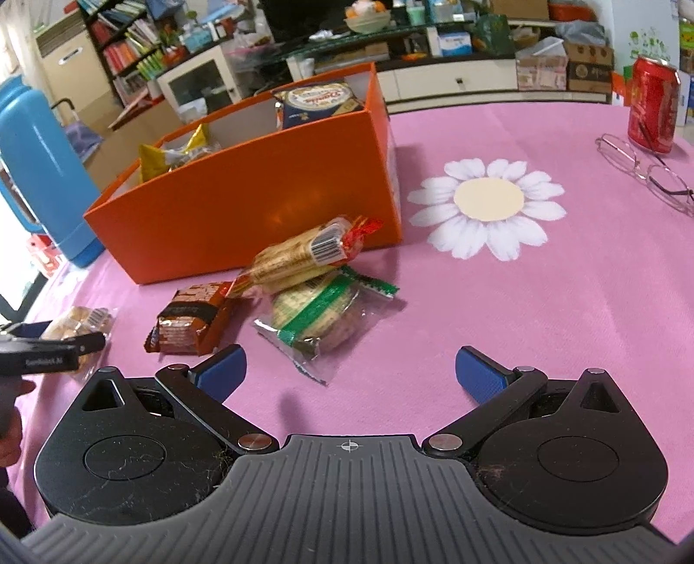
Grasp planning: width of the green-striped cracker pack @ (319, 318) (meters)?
0.068 meters.
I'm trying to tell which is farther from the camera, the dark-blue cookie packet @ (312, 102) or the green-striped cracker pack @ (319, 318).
The dark-blue cookie packet.
